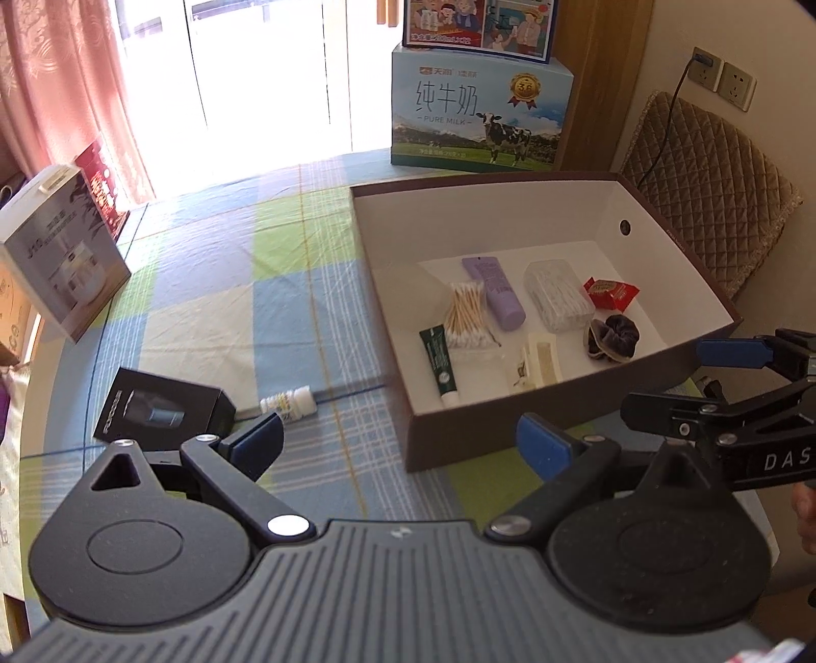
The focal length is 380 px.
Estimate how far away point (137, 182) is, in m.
1.109
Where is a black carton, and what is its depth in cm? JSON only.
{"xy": [154, 410], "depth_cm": 27.6}
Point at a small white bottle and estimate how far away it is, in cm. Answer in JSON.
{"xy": [296, 404], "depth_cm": 31.9}
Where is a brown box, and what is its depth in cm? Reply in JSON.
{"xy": [414, 229], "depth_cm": 40.8}
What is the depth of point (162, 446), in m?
0.260
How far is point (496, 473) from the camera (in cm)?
30.1
